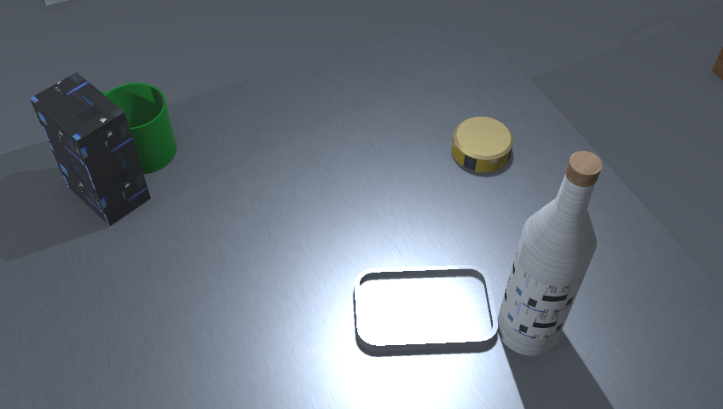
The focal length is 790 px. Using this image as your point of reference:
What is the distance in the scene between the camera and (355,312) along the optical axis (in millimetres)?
961

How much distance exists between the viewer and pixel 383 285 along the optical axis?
1.00m

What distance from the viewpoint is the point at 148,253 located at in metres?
1.03

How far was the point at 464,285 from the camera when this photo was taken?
3.276ft

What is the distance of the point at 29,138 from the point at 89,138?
1312 mm

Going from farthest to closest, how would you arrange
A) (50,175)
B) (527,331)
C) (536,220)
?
(50,175)
(527,331)
(536,220)

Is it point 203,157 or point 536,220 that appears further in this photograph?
point 203,157

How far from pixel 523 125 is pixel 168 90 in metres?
1.33

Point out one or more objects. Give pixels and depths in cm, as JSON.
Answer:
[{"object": "mug", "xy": [150, 135], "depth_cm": 106.2}, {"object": "bottle", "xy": [551, 262], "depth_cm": 79.6}, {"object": "can", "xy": [482, 144], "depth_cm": 110.9}, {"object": "tray", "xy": [425, 308], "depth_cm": 97.6}]

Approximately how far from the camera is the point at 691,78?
2.30 metres

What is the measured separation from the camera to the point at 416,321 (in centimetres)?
96.4

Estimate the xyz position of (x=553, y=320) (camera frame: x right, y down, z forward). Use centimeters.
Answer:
(21.4, 13.0, 88.0)

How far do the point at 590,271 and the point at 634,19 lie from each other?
1.70 metres

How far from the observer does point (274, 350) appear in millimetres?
940

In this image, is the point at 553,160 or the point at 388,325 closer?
the point at 388,325

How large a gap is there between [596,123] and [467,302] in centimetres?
134.9

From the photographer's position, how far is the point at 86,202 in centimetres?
106.8

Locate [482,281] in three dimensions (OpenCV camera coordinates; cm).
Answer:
(15.4, 9.8, 100.0)
